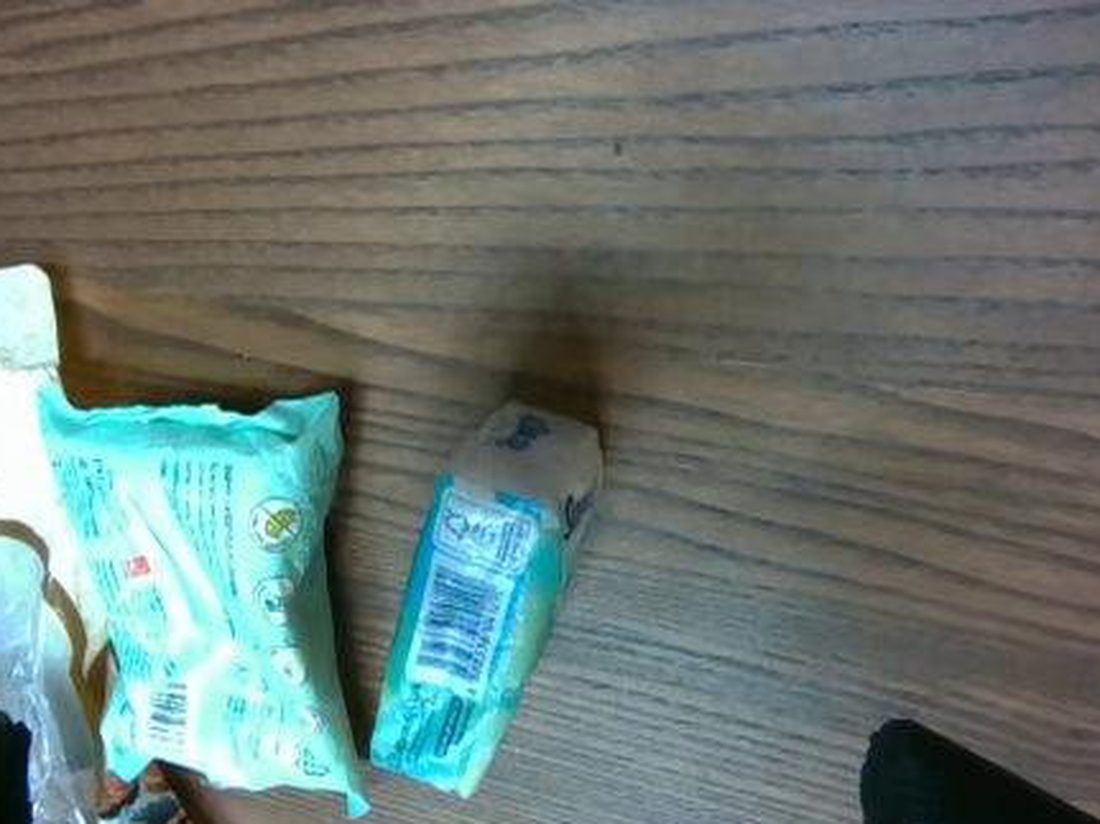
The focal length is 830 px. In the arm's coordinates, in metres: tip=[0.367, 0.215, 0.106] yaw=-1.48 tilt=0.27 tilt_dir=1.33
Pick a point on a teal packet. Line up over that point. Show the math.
Teal packet: pixel (511, 511)
Where the gripper would land: (555, 539)
Offset right in the image ~ -0.008 m
Offset up in the image ~ 0.006 m
Image right, in the arm's axes = (cos(yaw), sin(yaw)) = (cos(-1.48), sin(-1.48)) = (0.091, -0.996)
Image up, in the arm's axes = (-sin(yaw), cos(yaw)) = (0.996, 0.091)
Move = offset right * image right + offset up * image up = -0.008 * (0.091, -0.996) + 0.006 * (0.996, 0.091) = (0.005, 0.009) m
Target = tip + move = (0.367, 0.215) + (0.005, 0.009) = (0.372, 0.224) m
Length of the move = sqrt(0.005**2 + 0.009**2) = 0.010 m
Lined up to begin with (within 0.02 m)? 0.010 < 0.02, so yes
